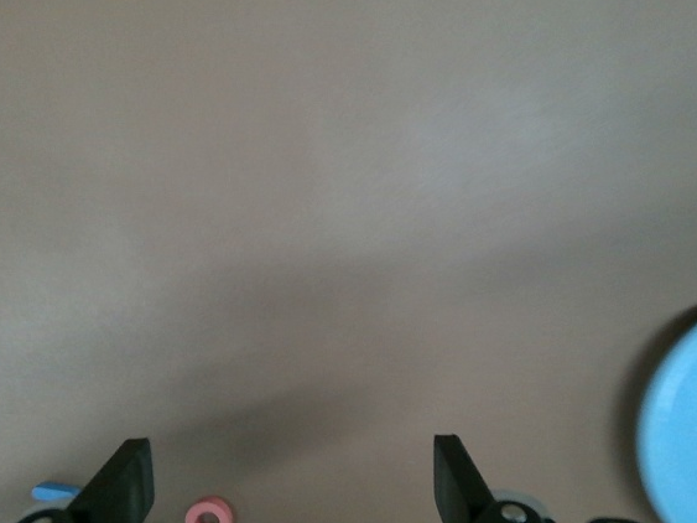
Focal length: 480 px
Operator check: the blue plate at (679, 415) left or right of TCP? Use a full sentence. The side of the gripper that the blue plate at (679, 415) is on is the right.
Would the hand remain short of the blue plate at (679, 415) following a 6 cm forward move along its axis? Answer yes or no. Yes.
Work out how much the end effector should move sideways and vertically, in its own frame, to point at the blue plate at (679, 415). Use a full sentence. The in-plane displacement from the gripper axis to the blue plate at (679, 415) amounts to 24.9 cm to the right and 5.7 cm down.
